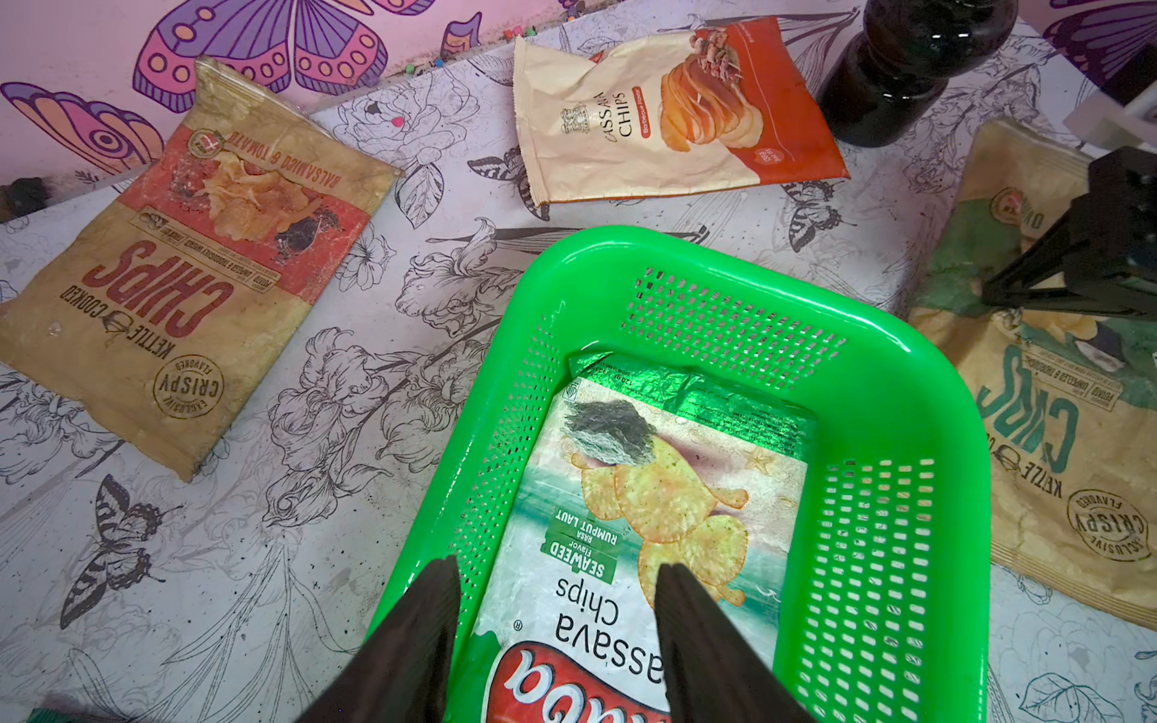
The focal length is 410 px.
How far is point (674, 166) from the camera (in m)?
0.367
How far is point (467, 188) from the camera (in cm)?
37.7
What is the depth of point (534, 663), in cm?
24.3
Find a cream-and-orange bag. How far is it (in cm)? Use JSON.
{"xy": [681, 114], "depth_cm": 37.7}
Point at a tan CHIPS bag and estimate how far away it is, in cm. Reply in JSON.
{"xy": [154, 322], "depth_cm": 31.5}
